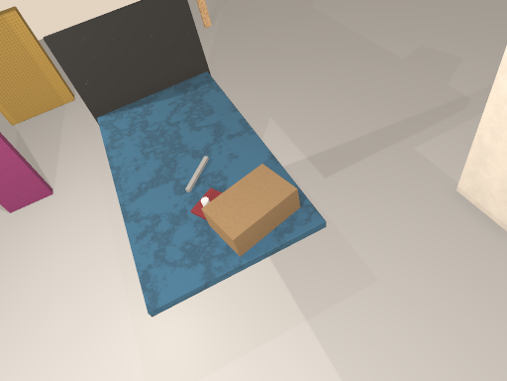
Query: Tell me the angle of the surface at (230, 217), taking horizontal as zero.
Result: Approximately 0°
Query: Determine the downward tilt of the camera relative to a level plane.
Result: Approximately 48°
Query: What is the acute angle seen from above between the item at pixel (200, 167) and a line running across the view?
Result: Approximately 71°
